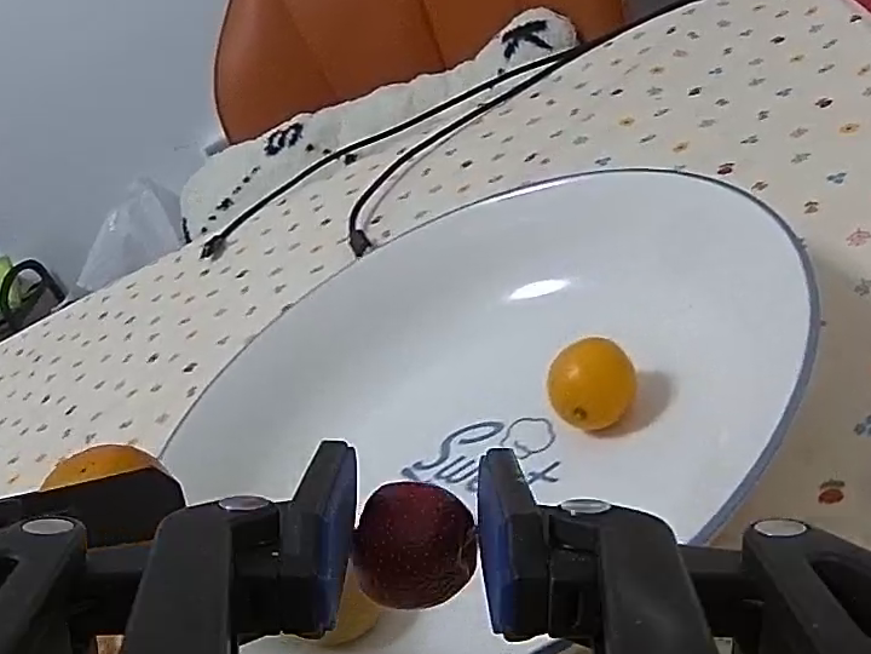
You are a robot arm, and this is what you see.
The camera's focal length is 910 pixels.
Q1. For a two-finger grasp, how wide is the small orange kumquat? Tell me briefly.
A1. Roughly 26 mm.

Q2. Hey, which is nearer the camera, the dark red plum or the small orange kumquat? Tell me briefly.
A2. The closer one is the dark red plum.

